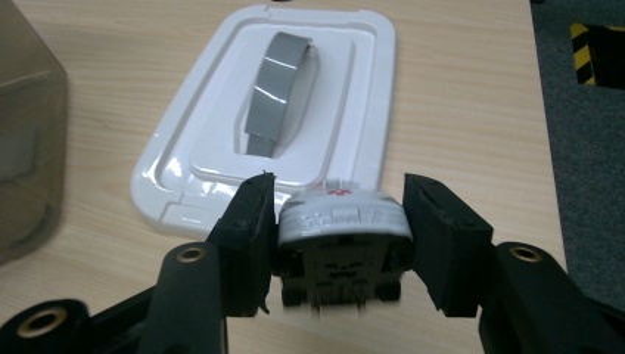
On a slide of this picture viewed from its reverse side, which way from the white lid seen at (193,165) is the grey latch seen at (288,47), right or left? Left
To move the white lid seen at (193,165) to the centre of the picture, should it be slid left or right? Right
